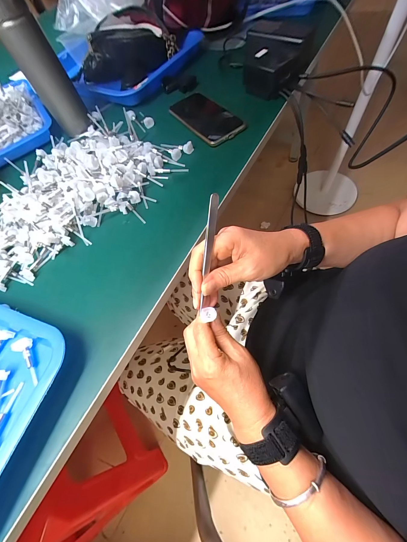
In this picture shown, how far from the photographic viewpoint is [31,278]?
13.14 inches

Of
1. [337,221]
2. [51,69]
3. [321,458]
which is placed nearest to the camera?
[321,458]

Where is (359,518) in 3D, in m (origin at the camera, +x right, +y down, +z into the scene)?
(0.140, 0.223, 0.210)

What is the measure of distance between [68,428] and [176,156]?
404 mm

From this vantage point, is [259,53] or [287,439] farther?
[259,53]

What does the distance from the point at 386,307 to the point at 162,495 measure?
3.247 feet

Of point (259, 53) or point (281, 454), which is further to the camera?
point (259, 53)

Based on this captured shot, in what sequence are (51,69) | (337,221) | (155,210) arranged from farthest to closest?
(51,69)
(155,210)
(337,221)

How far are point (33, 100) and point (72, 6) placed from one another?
0.433 m

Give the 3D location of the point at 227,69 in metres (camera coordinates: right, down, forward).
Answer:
(0.049, -0.409, 0.473)

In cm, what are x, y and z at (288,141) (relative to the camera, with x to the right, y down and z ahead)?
(43.3, -66.2, 118.9)

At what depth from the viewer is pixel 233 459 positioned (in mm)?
384

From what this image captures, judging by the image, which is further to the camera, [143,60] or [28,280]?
[143,60]

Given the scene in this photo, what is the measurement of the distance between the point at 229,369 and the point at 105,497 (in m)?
0.575

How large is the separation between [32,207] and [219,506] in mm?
993

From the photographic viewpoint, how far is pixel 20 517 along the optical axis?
0.212m

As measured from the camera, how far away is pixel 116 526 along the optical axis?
0.753 m

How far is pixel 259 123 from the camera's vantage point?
41.8cm

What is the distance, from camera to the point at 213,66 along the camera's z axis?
1.643 ft

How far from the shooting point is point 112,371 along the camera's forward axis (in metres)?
0.260

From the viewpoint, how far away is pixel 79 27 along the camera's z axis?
70.3 cm

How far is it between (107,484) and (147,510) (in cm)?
35.0

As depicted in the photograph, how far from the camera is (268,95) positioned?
0.424m
